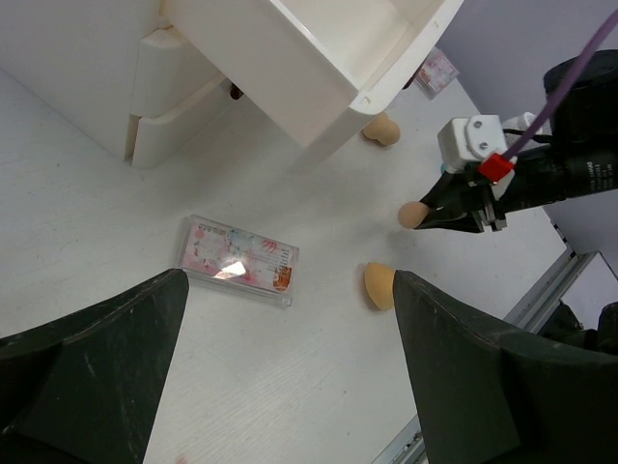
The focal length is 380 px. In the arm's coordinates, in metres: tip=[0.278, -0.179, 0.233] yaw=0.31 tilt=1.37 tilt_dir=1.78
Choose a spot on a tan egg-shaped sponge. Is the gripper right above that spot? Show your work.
Tan egg-shaped sponge: pixel (379, 275)
Spot straight below the gripper: (179, 355)
Gap right in the image ≈ 0.196 m
Gap up in the image ≈ 0.098 m
Image right, in the arm's axes = (cos(yaw), sin(yaw)) = (cos(0.31), sin(0.31)) = (0.952, 0.305)
Image up, in the arm's axes = (-sin(yaw), cos(yaw)) = (-0.305, 0.952)
Move = gap right × image right + gap up × image up = 0.196 × (0.952, 0.305) + 0.098 × (-0.305, 0.952) = (0.157, 0.153) m
Goal = tip + move = (0.278, -0.179) + (0.157, 0.153) = (0.435, -0.026) m
Distance to move = √(0.157² + 0.153²) = 0.219 m
Lined up (within 0.02 m)? 0.219 ≥ 0.02, so no
